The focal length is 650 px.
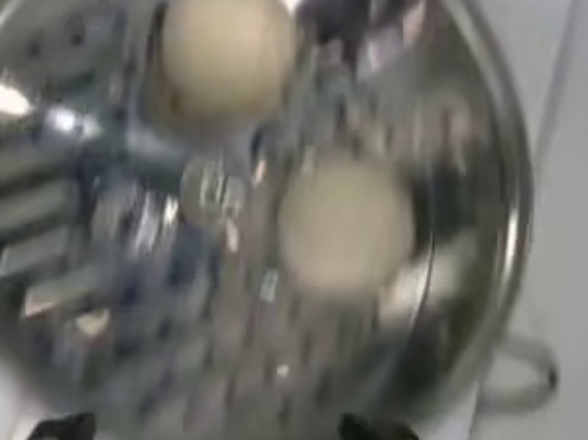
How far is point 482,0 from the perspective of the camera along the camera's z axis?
66.4cm

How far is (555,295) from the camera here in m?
0.59

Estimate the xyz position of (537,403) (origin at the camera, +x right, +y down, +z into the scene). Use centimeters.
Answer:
(19.8, 15.3, 55.8)

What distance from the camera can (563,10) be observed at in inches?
27.83

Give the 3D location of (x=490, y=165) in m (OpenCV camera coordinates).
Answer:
(0.095, -0.026, 0.342)

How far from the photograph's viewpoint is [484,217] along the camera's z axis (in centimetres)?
33.9

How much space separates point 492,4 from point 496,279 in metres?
0.42

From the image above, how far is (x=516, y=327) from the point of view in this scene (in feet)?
1.95

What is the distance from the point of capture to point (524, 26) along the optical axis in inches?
26.81

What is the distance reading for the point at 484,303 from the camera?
1.073 feet

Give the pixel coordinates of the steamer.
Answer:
[46, 205]

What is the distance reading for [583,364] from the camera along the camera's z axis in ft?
1.91
